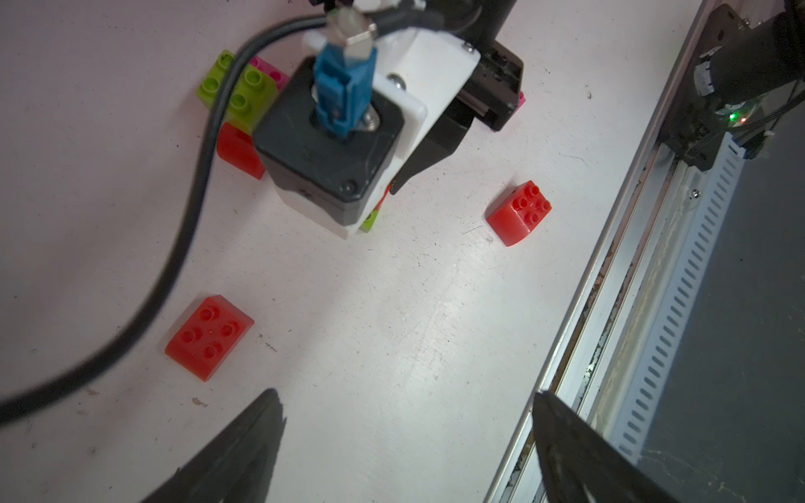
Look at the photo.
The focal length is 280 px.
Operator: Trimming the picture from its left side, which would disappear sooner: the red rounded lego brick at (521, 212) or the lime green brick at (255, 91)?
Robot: the lime green brick
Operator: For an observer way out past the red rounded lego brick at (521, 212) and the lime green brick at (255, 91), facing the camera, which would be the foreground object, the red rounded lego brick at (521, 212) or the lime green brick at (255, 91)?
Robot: the red rounded lego brick
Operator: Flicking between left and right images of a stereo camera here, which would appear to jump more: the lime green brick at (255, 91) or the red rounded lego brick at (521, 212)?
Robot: the lime green brick
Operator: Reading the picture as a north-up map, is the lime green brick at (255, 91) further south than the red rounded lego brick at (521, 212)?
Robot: no
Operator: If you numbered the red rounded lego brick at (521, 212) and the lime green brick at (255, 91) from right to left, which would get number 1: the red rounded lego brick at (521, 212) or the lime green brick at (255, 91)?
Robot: the red rounded lego brick
